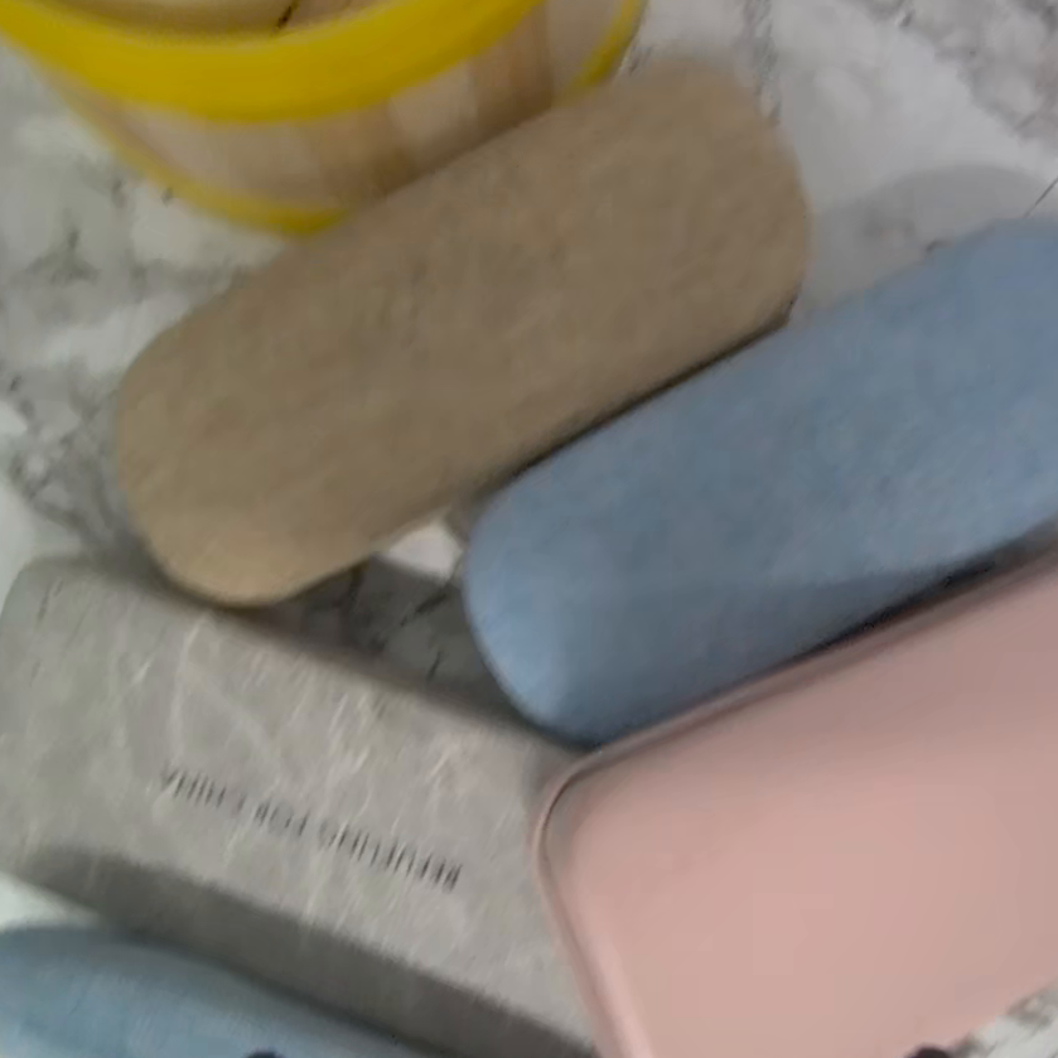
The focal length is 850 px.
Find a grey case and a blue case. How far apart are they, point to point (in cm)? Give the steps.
Grey case: at (261, 803), depth ≈ 17.7 cm
Blue case: at (874, 447), depth ≈ 17.2 cm
Difference across the image ≈ 14.4 cm
Depth difference = 17.7 - 17.2 = 0.5 cm
Straight-line distance = √(difference across the image² + depth difference²) = √(14.4² + 0.5²) = 14.4 cm
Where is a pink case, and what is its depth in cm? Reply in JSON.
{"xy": [858, 850], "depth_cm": 15.2}
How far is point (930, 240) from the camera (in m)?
0.205
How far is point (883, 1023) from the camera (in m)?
0.148
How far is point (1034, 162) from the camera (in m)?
0.204
